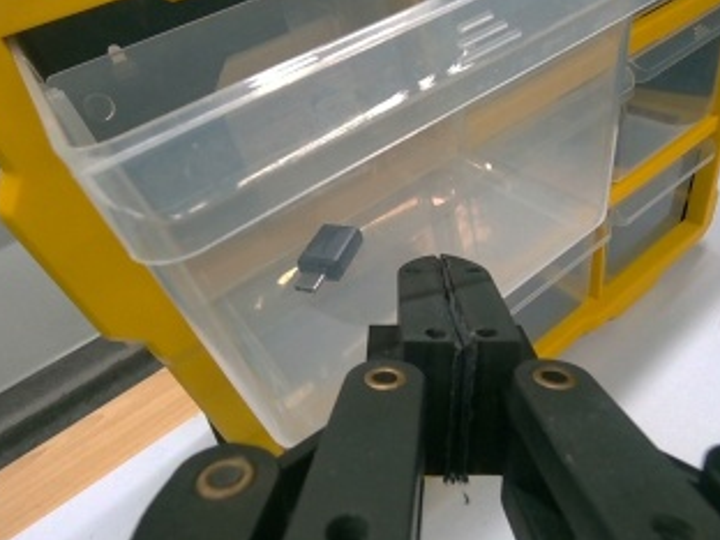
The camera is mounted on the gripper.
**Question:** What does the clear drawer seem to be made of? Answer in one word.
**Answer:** Plastic

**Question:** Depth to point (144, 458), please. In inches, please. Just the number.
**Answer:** 15.4

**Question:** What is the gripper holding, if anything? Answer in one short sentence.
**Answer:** The gripper isn't holding anything.

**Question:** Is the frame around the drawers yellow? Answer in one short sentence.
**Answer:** Yes, the frame around the drawers is yellow.

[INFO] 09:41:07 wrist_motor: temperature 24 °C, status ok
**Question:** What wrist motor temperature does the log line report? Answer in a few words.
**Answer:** 24 °C

